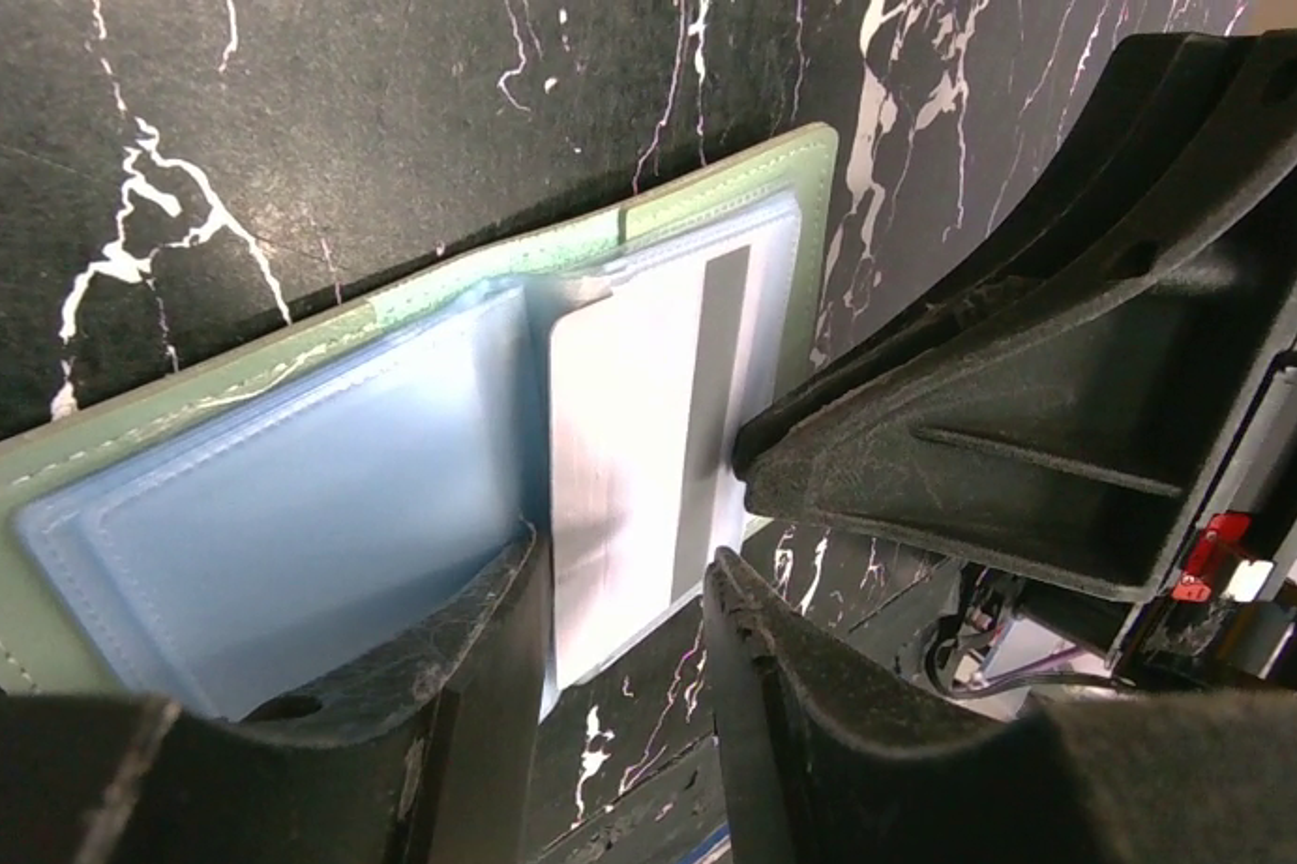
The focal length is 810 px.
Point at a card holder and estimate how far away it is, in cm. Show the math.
Location: (265, 544)
Endpoints: (86, 633), (541, 415)
Size in pixels = sqrt((541 - 86)^2 + (633 - 415)^2) = 505 px
Real size: about 7.2 cm
Distance from the camera = focal length * real size / size in pixels = 810 * 7.2 / 505 = 11.5 cm
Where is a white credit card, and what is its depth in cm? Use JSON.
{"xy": [668, 347], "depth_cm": 15.2}
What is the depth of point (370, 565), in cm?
12.9
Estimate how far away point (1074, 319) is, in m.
0.139
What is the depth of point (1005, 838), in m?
0.037
